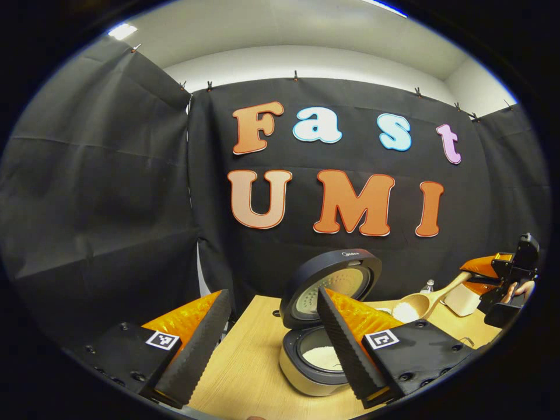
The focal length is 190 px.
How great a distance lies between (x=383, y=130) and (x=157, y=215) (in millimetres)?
1185

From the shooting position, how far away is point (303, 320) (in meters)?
0.380

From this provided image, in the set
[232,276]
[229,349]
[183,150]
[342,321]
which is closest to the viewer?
[342,321]

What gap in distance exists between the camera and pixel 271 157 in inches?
35.09

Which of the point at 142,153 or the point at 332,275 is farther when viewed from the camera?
the point at 142,153

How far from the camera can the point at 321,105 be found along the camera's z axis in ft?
2.725

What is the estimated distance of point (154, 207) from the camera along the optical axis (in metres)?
0.679

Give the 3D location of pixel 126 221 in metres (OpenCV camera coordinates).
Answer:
(-0.560, 0.045, 0.512)

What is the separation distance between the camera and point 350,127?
31.81 inches

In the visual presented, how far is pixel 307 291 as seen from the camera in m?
0.346

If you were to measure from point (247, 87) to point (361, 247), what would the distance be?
1199mm

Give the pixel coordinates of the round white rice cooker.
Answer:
(304, 364)

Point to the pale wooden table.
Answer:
(247, 361)

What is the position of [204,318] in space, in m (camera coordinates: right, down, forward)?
(-0.048, 0.080, 0.095)

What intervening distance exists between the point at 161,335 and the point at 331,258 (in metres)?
0.300

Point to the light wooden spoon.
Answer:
(421, 302)

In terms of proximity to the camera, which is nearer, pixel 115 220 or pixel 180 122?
pixel 115 220

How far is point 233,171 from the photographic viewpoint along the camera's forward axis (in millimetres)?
939

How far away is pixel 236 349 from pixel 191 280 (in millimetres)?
577

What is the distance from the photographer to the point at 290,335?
372mm
